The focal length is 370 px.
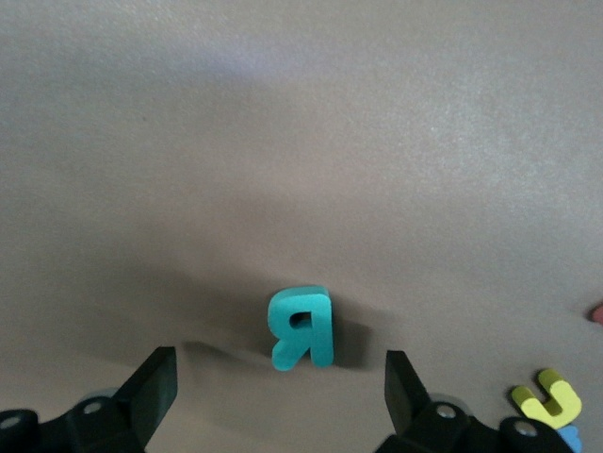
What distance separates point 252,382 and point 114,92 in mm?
126

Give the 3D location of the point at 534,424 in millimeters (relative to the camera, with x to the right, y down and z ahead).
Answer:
(61, 51, 96)

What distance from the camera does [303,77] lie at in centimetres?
12.3

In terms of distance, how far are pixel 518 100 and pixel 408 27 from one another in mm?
47

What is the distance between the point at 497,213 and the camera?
0.459 ft

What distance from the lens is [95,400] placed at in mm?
106

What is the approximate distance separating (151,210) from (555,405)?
0.191 m

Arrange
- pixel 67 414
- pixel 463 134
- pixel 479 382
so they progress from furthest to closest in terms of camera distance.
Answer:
pixel 479 382 > pixel 463 134 > pixel 67 414

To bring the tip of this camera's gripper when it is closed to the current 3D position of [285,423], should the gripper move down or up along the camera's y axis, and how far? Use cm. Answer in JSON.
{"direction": "down", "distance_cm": 2.6}

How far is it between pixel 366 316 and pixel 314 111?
0.083m

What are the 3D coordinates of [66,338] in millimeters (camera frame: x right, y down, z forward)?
(-98, 44, 149)

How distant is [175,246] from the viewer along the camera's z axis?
0.456ft

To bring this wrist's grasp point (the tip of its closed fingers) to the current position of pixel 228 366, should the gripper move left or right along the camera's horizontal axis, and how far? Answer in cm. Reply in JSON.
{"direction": "left", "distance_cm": 2.2}

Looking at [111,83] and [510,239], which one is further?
[510,239]

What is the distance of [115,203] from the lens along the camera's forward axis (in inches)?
5.26

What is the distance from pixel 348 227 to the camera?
140mm

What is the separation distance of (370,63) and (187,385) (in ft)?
0.486

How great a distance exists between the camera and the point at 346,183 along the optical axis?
0.441 ft

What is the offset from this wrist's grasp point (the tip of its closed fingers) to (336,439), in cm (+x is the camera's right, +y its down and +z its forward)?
(2.5, 3.5, 0.5)

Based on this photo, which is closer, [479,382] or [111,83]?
[111,83]

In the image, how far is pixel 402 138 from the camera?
13.0 cm

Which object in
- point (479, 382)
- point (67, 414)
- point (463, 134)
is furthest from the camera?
point (479, 382)

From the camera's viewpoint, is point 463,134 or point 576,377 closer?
point 463,134

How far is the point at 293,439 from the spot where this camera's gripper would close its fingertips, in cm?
3.5

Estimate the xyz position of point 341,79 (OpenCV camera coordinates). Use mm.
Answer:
(13, -51, 124)

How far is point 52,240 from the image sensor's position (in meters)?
0.137

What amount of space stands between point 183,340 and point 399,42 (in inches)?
5.48
